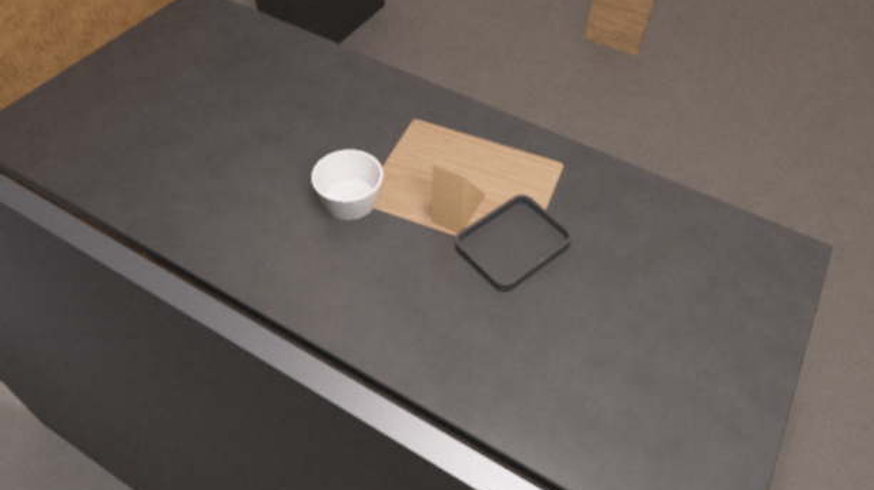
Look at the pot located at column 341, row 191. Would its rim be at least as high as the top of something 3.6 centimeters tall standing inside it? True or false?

True.

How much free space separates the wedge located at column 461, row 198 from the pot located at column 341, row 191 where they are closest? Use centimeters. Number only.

8.8

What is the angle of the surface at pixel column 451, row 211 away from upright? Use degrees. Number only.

0

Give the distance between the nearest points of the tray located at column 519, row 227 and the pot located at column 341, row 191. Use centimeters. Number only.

14.6

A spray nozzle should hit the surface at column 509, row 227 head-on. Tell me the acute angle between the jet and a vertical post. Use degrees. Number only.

0

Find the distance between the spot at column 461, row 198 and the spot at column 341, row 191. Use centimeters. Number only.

22.9

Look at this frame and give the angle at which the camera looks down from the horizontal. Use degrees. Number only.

53

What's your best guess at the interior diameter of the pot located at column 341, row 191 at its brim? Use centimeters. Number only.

10.6

